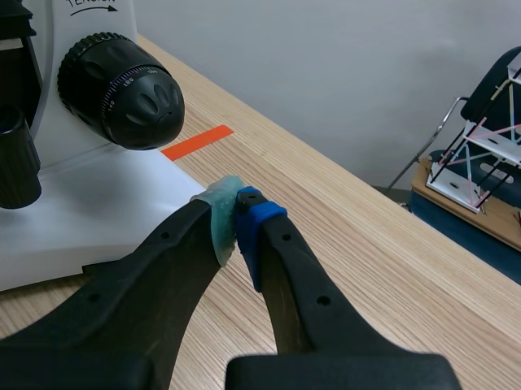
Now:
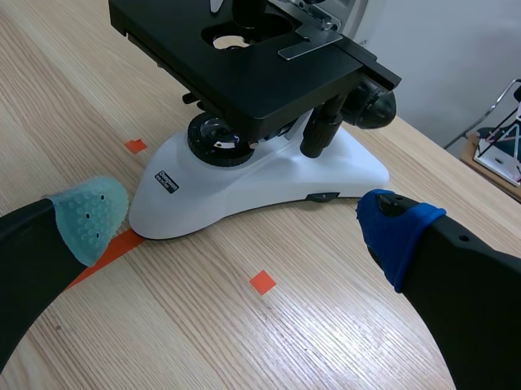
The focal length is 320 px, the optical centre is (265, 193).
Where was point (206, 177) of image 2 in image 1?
out of view
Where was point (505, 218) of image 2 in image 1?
[438, 269]
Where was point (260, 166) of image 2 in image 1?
out of view
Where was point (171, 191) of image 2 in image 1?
out of view
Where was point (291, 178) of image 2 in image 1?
[17, 244]
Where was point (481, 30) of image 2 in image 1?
[416, 50]
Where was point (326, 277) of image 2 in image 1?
out of view
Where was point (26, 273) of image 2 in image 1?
on the gripper
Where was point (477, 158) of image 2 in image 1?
[430, 183]
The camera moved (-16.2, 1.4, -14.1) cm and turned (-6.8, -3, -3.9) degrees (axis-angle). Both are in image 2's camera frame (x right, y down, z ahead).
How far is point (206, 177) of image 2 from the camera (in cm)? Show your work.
Match in image 1: out of view, so can't triangulate
Depth by eye ≈ 28.5 cm
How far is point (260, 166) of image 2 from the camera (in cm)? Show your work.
Match in image 1: out of view, so can't triangulate
Depth by eye ≈ 30.9 cm
